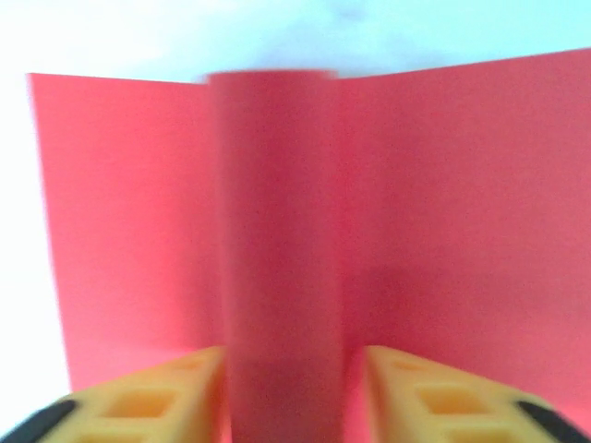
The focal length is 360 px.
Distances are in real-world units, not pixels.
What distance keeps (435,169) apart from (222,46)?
0.175 ft

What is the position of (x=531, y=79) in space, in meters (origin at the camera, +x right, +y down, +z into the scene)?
(0.048, -0.030, 0.073)

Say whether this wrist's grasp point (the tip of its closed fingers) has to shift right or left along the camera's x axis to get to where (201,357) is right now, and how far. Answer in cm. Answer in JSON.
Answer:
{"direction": "left", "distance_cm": 2.2}

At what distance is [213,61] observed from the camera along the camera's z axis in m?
0.080

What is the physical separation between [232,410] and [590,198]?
0.297 feet

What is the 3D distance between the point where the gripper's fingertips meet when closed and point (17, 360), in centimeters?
8.4

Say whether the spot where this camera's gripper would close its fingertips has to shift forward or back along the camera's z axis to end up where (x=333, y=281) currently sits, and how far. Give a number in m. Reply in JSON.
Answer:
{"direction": "back", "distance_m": 0.018}

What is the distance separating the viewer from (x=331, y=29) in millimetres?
76

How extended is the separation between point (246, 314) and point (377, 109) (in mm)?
50

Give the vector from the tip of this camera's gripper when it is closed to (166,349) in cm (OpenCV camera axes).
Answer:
(-3.5, -0.3, 0.2)

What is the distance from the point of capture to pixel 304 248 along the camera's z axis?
70mm

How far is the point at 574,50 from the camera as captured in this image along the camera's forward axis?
7.2 centimetres

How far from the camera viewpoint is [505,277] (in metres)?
0.082

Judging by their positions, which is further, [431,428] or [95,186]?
[95,186]

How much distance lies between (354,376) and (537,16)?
0.089 metres

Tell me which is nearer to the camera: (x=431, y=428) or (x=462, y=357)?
(x=431, y=428)

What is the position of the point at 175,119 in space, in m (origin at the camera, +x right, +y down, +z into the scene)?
(-0.026, -0.023, 0.079)

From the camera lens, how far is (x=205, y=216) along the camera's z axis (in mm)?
85

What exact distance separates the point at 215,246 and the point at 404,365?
0.050 m

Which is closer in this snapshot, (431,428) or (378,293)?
(431,428)

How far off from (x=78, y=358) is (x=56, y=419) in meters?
0.049

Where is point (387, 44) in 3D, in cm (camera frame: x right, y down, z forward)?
(1.9, -3.8, 7.6)

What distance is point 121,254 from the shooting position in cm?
8.9

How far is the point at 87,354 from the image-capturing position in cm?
9.9

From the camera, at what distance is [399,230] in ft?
0.268
